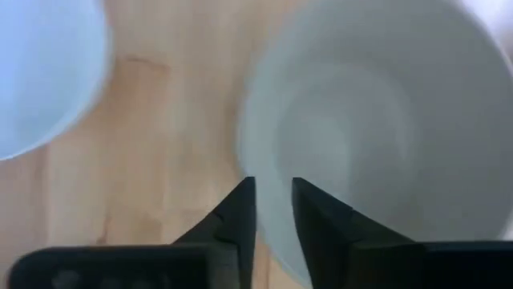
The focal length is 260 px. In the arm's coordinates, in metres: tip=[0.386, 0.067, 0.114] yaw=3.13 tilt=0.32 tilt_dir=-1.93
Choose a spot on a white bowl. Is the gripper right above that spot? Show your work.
White bowl: at (54, 32)
Where the gripper would land: (251, 155)
Offset right in the image ~ -0.154 m
Offset up in the image ~ 0.098 m
Image right, in the arm's axes = (cos(yaw), sin(yaw)) = (cos(3.13), sin(3.13)) = (-1.000, 0.012)
Image up, in the arm's axes = (-sin(yaw), cos(yaw)) = (-0.012, -1.000)
Move = offset right * image right + offset up * image up = -0.154 * (-1.000, 0.012) + 0.098 * (-0.012, -1.000) = (0.153, -0.100) m
New position = tip + move = (0.386, 0.067) + (0.153, -0.100) = (0.539, -0.033) m
Distance to move = sqrt(0.153**2 + (-0.100)**2) = 0.183 m
Lined up (within 0.02 m)? 0.183 >= 0.02, so no
